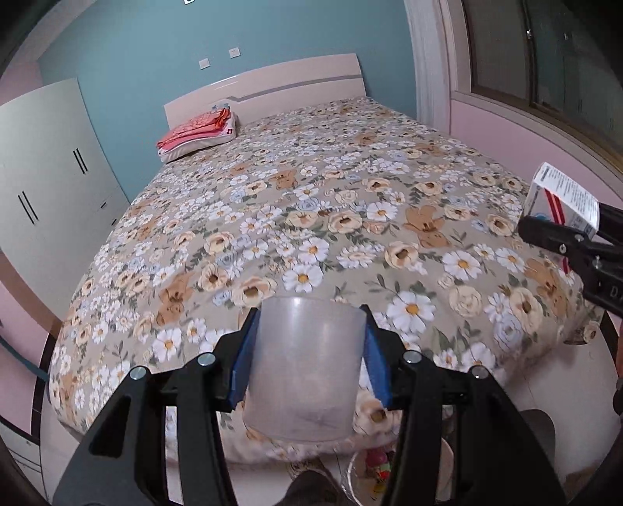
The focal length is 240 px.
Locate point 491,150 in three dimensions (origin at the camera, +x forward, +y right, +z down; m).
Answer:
(1.240, 1.332, -0.762)

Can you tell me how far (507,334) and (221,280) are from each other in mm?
575

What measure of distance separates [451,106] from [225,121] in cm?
183.4

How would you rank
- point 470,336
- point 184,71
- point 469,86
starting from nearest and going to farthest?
point 470,336
point 469,86
point 184,71

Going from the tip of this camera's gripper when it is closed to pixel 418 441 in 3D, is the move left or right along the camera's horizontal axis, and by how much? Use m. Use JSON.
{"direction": "right", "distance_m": 0.027}

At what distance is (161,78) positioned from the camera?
1380mm

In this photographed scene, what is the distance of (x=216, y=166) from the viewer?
1134mm

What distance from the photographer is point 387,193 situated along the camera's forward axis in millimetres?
621

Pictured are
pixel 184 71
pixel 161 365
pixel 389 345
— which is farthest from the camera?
pixel 184 71

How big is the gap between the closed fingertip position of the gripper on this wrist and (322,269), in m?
0.343

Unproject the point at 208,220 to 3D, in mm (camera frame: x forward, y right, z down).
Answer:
(703, -316, -108)

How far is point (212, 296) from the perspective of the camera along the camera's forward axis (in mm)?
468

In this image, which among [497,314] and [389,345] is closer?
[389,345]

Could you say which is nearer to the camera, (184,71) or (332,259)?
(332,259)

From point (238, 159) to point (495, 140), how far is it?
5.626 ft

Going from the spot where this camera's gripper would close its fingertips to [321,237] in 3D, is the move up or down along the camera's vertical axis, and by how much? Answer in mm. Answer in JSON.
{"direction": "up", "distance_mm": 74}

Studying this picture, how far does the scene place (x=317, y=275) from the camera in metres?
0.463

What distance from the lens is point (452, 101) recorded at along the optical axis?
4.614ft

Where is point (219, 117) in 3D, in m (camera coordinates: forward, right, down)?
(1.452, -0.659, -1.007)

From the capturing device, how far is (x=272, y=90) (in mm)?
1649

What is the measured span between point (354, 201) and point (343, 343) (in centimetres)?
57.2

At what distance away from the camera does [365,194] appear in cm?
63.6

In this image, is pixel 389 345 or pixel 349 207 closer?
pixel 389 345

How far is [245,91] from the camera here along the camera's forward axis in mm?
1623

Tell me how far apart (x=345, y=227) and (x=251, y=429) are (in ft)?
1.500

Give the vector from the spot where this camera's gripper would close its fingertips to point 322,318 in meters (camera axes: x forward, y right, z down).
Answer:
(-0.040, 0.006, -0.010)

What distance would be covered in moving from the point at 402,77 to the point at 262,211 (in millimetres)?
2108
